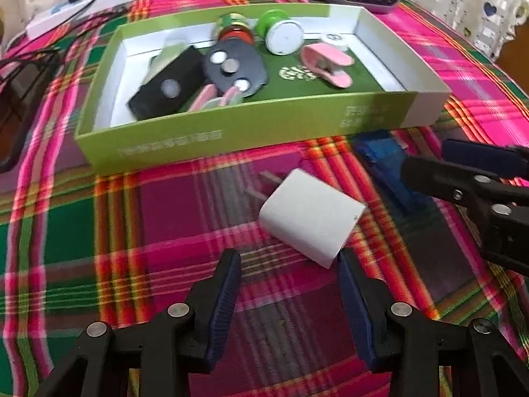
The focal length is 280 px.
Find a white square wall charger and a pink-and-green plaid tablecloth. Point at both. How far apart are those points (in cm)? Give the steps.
White square wall charger: at (311, 221), depth ≈ 12.1 cm
Pink-and-green plaid tablecloth: at (58, 237), depth ≈ 11.9 cm
Difference across the image ≈ 14.0 cm
Depth difference = 12.1 − 11.9 = 0.2 cm
Total distance = √(difference across the image² + depth difference²) = √(14.0² + 0.2²) = 14.0 cm
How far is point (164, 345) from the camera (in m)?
0.06
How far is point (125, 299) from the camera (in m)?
0.11
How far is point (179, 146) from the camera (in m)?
0.14
